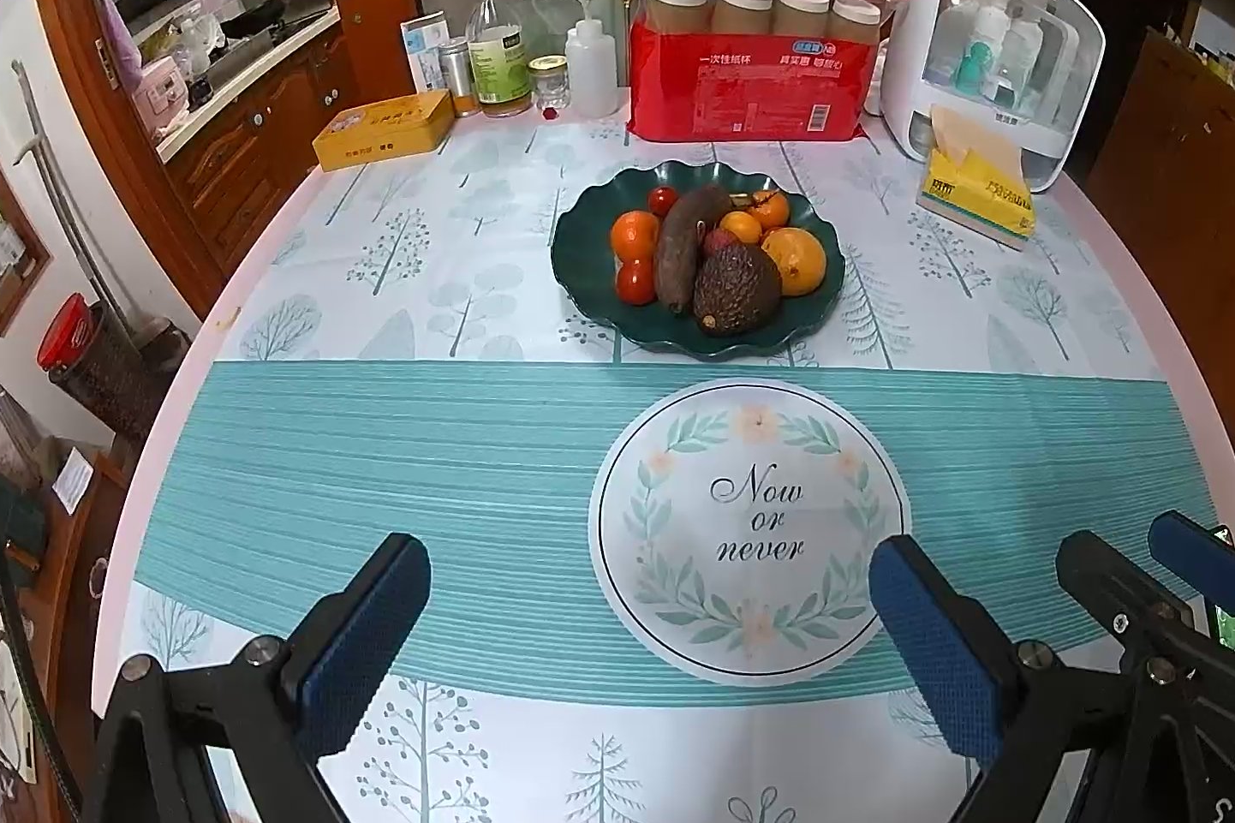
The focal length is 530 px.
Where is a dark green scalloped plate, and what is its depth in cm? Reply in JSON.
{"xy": [582, 259], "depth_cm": 42.8}
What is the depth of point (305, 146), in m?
1.392
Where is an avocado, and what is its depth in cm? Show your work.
Location: (739, 279)
Opposite edges: (723, 248), (747, 331)
Span in the image = √((747 - 723)² + (331 - 248)²) = 86 px
True span ≈ 6.0 cm
Depth = focal length · true span / span in the image = 530 · 6.0 / 86 = 37.0 cm
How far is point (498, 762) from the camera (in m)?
0.227
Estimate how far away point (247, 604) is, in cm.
26.8
